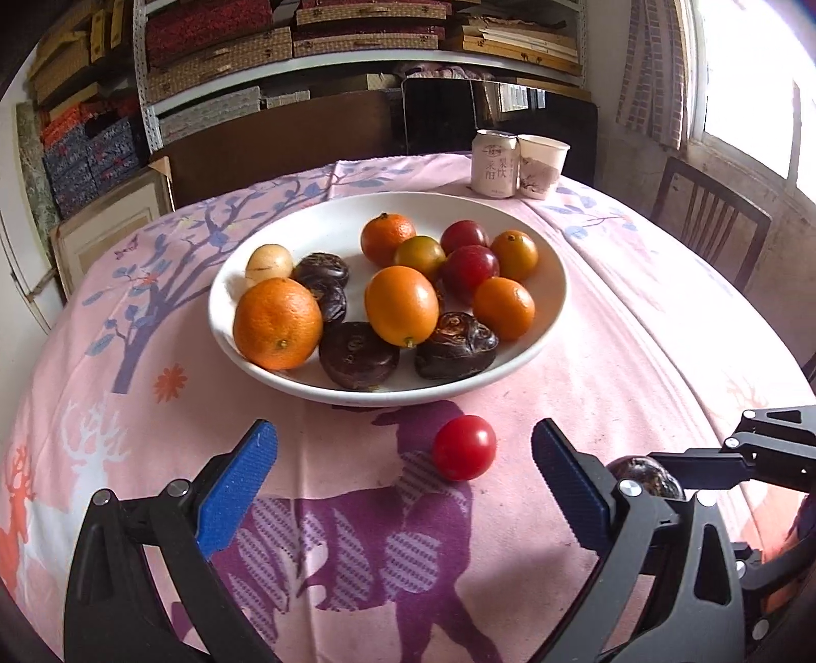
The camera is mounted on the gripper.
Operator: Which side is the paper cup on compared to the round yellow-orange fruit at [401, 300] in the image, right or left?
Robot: right
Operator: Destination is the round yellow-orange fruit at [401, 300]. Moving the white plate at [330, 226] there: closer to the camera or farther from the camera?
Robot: closer
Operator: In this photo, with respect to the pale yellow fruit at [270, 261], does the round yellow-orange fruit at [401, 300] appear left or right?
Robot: right
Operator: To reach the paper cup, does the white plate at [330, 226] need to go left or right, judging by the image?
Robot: right
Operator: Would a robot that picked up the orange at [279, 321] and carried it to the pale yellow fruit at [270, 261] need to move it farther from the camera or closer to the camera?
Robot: farther
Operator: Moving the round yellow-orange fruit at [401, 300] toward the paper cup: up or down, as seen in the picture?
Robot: up
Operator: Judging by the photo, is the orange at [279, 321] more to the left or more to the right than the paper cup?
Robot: left
